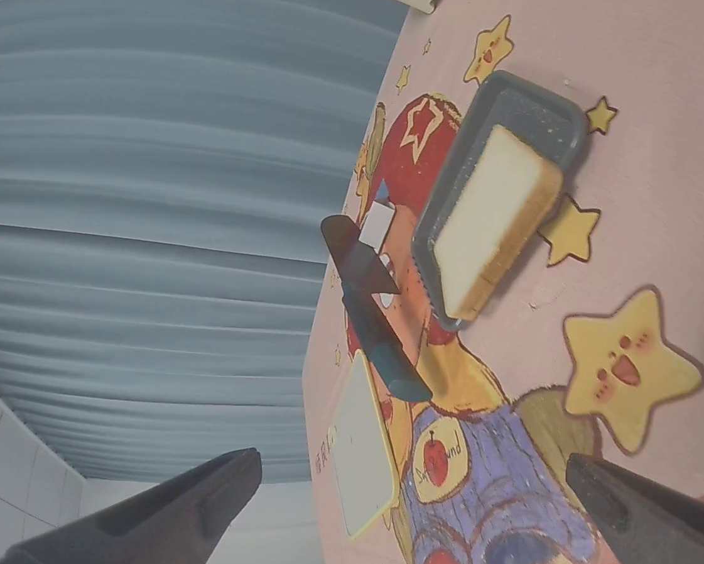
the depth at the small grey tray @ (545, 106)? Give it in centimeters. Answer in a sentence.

The small grey tray @ (545, 106) sits 13.9 cm from the camera.

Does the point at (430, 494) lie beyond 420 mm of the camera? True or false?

false

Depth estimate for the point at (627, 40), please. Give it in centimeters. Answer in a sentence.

The depth of the point at (627, 40) is 9.5 cm.

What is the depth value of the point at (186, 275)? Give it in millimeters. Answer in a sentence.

The point at (186, 275) has a depth from the camera of 1225 mm.

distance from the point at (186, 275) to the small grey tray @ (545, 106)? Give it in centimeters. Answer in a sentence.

The point at (186, 275) and the small grey tray @ (545, 106) sit about 131.5 cm from each other.

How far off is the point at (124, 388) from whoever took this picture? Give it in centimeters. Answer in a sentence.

The range from the camera to the point at (124, 388) is 167.1 cm.

